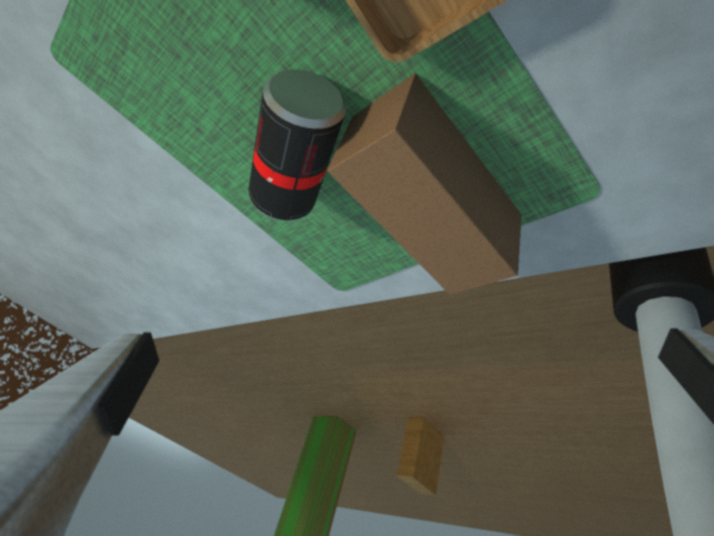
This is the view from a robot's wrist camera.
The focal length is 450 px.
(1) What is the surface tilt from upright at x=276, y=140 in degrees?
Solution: ~75°
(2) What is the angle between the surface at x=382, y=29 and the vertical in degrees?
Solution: ~0°
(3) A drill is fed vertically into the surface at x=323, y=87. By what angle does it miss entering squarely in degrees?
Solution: ~90°
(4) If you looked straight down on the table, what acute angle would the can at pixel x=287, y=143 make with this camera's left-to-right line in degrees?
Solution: ~73°
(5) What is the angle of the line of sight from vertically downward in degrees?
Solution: ~53°
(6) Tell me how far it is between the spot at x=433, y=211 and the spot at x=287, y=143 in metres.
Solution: ~0.126 m
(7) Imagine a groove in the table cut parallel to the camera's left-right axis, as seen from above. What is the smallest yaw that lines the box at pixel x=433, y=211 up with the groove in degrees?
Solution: ~47°
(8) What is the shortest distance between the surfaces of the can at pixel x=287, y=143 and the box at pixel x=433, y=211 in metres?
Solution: ~0.004 m
